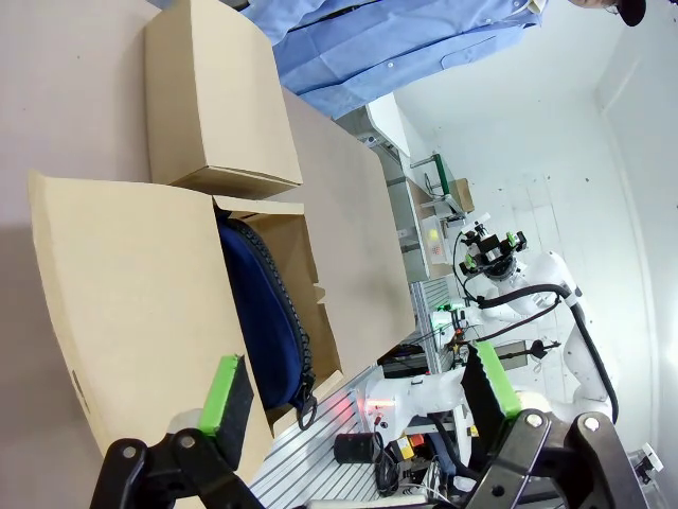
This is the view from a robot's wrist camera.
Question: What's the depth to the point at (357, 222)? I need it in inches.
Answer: I'd say 36.7 inches.

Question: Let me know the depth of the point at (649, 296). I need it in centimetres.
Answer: 270.7 centimetres or so.

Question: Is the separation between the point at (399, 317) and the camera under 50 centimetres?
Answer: no

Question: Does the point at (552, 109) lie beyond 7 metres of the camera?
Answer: no

